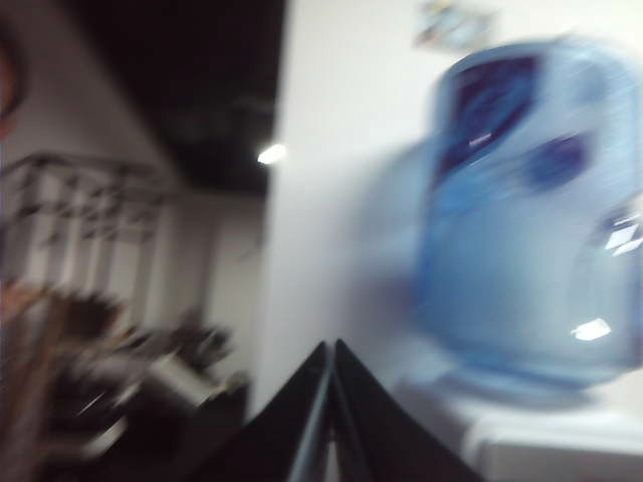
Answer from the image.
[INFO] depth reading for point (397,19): 63.1 cm
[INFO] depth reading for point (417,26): 62.7 cm
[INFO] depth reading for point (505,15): 60.3 cm
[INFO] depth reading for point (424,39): 62.1 cm
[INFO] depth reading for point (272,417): 7.4 cm
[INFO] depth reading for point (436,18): 62.9 cm
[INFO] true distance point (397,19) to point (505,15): 14.2 cm
